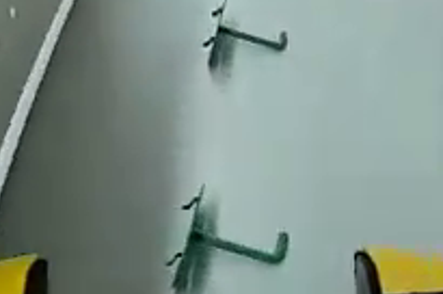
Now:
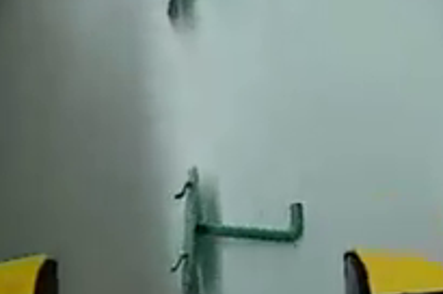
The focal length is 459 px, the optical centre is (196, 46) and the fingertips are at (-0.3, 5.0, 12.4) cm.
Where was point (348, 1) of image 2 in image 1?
[370, 73]
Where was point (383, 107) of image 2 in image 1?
[381, 166]
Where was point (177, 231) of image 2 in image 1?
[176, 237]
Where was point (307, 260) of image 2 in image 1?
[288, 280]
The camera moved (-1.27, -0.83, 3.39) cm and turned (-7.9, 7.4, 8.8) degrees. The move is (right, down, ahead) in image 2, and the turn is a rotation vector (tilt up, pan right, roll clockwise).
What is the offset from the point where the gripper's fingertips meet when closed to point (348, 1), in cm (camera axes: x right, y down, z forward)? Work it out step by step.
Same point in image 1: (370, 73)
Lens distortion: noticeable, but triangulation still works here
Without the rotation = (370, 73) rotated by (7.9, -7.4, -8.8) degrees = (303, -12)
Parallax in x = 303 − 348 = -45 px
Pixels from centre = 303 − 196 = 107 px
Depth = (focal length × move right − pixels from centre × move ahead) ÷ parallax = (459 × (-1.27) − 107 × 3.39) ÷ (-45) = (-582.93 − 362.73) ÷ (-45) = -945.66 ÷ (-45) = 21.0 cm
Right of the camera ≈ 7.3 cm
Down from the camera ≈ -2.1 cm
From the fingertips = (right, down, depth) − fingertips = (7.3, -2.1, 21.0) − (-0.3, 5.0, 12.4) = (7.6, -7.1, 8.6) cm
Between the fingers? no
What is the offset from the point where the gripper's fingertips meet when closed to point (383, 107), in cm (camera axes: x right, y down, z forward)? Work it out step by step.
Same point in image 1: (381, 166)
Lens distortion: too large to triangulate
Estimated depth ≈ 18.1 cm
Right of the camera ≈ 7.9 cm
Down from the camera ≈ 2.6 cm
From the fingertips = (right, down, depth) − fingertips = (7.9, 2.6, 18.1) − (-0.3, 5.0, 12.4) = (8.2, -2.4, 5.7) cm
Between the fingers? no
